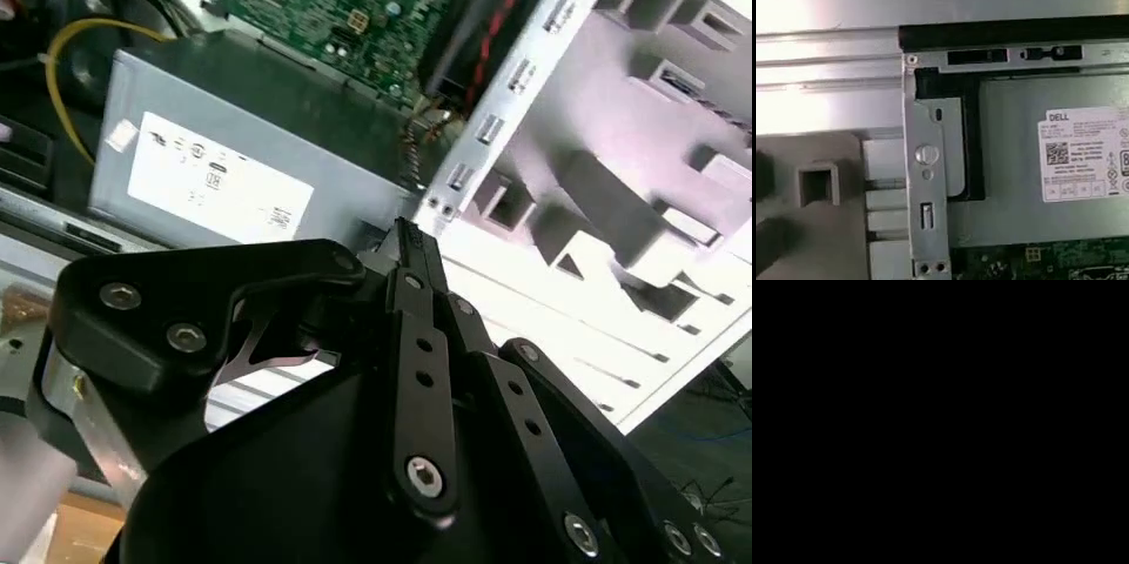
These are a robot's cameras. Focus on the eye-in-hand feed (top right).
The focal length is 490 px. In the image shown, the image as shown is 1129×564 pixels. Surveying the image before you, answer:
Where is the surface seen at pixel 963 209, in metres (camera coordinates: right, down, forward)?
(0.010, 0.032, 0.226)

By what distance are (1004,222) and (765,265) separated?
200 millimetres

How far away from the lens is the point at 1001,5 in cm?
37.6

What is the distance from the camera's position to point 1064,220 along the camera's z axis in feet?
0.747

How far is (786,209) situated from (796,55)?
119 mm

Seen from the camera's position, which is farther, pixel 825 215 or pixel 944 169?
pixel 825 215

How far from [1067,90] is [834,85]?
211mm

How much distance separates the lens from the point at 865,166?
0.382 m

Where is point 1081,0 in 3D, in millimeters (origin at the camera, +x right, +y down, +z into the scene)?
(111, -111, 376)

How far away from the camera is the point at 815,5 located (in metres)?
0.376

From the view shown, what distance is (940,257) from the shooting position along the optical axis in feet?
0.703

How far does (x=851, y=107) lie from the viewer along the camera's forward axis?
0.379m

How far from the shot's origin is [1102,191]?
0.227 m

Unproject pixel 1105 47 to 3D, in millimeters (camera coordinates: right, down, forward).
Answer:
(73, -42, 214)

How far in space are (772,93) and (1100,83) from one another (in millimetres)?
258

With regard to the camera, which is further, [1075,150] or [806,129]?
[806,129]

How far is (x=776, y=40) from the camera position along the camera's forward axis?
0.377m

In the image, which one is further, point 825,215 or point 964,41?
point 825,215

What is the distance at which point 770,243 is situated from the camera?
0.354m

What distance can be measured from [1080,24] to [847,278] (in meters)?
0.266

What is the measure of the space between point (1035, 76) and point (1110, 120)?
0.041m
